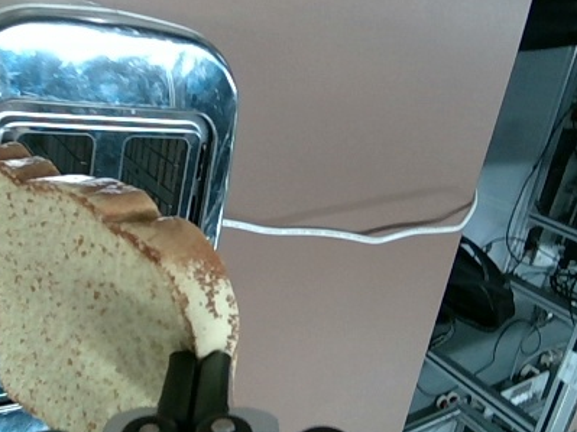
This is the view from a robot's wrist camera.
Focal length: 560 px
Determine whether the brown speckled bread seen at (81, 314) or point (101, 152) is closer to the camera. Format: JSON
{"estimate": "brown speckled bread seen at (81, 314)"}
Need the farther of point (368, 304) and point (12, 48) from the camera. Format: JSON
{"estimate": "point (368, 304)"}
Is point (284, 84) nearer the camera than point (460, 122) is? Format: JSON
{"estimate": true}
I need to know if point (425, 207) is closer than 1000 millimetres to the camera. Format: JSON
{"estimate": true}
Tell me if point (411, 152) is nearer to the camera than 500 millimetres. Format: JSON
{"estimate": false}
